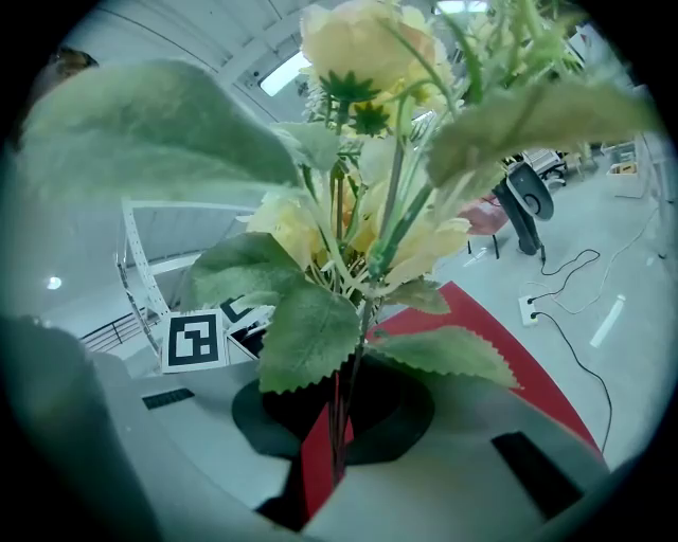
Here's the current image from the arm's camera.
Of point <474, 246> and point <410, 331>, the one sitting further away is point <474, 246>.
Between point <488, 268> and point <460, 294>, the object deeper in the scene is point <488, 268>.
Point <485, 241> sits 1.63 m from the camera.
The camera depth at point <397, 320> is 0.41 m.
From where the picture was taken, point <199, 245> is about 1.20 m away.
